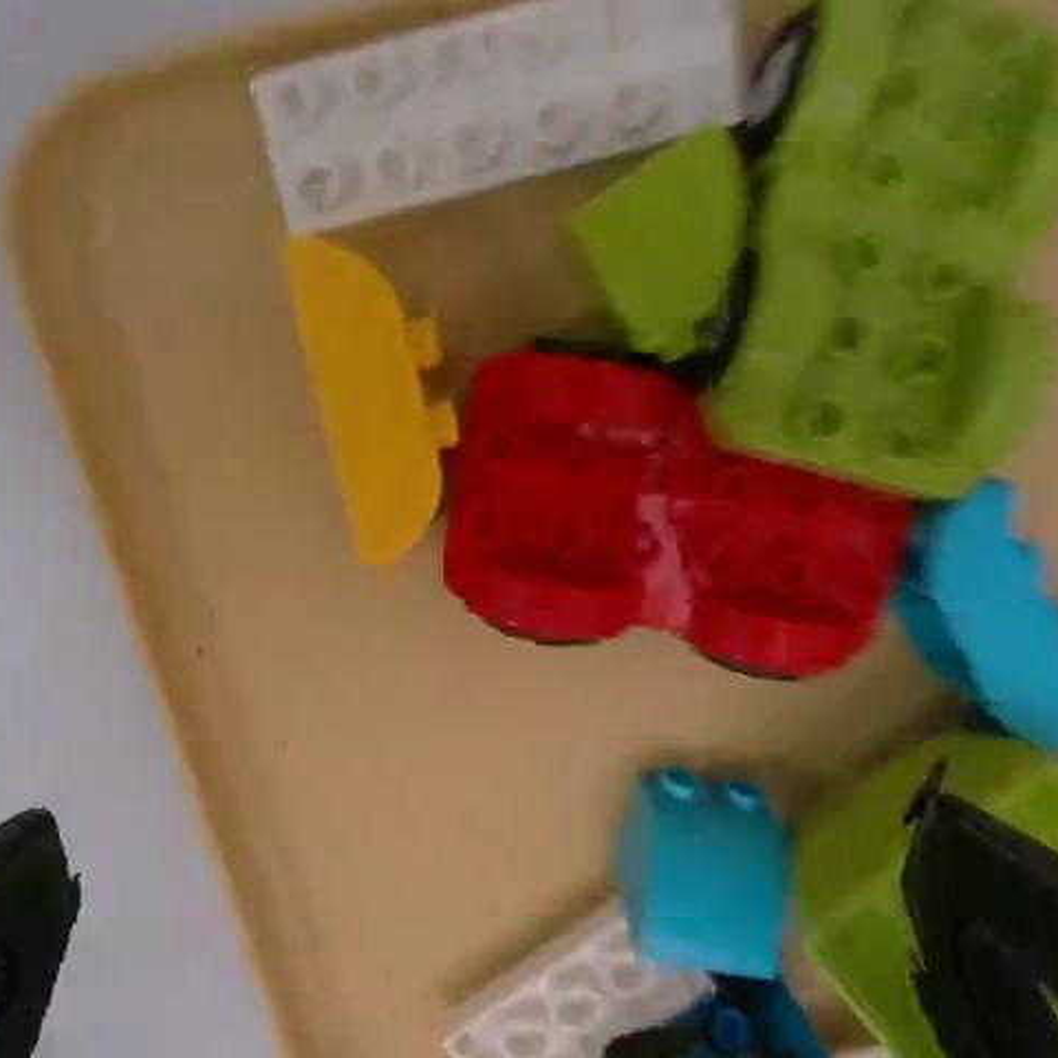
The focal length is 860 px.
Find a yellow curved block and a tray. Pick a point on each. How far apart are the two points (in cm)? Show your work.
Yellow curved block: pixel (369, 353), depth ≈ 16.5 cm
Tray: pixel (413, 772), depth ≈ 21.5 cm
Difference in the image plane ≈ 9.4 cm
Depth difference = 21.5 − 16.5 = 5.0 cm
Straight-line distance = √(difference in the image plane² + depth difference²) = √(9.4² + 5.0²) = 10.6 cm
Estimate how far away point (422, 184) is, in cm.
17.2
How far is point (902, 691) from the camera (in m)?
0.212
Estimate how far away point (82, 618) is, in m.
0.207
